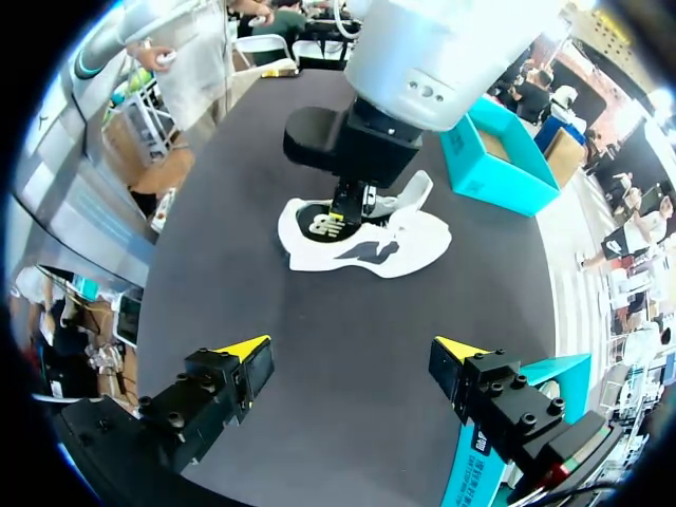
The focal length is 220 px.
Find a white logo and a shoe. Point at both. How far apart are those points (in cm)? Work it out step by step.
White logo: pixel (324, 226), depth ~ 30.8 cm
Shoe: pixel (395, 248), depth ~ 33.5 cm
Offset in the image plane ~ 10.8 cm
Depth offset = 33.5 - 30.8 = 2.7 cm
Total distance = sqrt(offset in the image plane**2 + depth offset**2) = sqrt(10.8**2 + 2.7**2) = 11.1 cm
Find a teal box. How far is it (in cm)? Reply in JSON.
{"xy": [522, 185], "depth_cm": 39.3}
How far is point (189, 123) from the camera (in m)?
0.60
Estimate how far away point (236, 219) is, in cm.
38.0
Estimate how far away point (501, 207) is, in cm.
48.9
